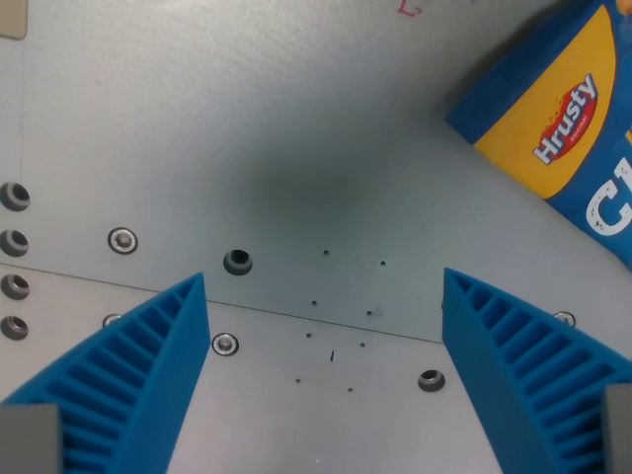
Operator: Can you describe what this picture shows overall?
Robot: The view looks down on a grey, metallic-looking surface dotted with holes and round fittings. A blue and yellow package with a red logo sits at the right edge, and two blue ribbed gripper fingers reach in from the lower corners. A small piece of something tan is just visible at the top left.
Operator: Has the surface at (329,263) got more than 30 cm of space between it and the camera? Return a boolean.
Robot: True
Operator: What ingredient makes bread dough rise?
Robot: Yeast
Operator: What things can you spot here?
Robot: Two blue gripper fingers, a blue and yellow package, a grey surface with holes and fittings, and a tan object's corner
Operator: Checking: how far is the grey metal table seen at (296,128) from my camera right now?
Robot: About 33.3 cm from the camera.
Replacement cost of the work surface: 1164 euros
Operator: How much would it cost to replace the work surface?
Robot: Replacing the work surface would cost 1164 euros.
